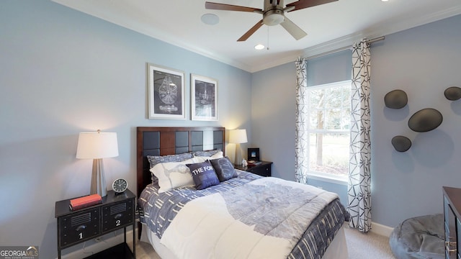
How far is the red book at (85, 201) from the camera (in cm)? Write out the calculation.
Endpoints: (69, 205), (101, 197)
Actual size ≈ 32.9 cm
Size in pixels = √((101 − 69)² + (205 − 197)²) = 33 px
Focal length ≈ 180 px
Depth = focal length × actual size ÷ size in pixels = 180 × 32.9 ÷ 33 = 179.5 cm
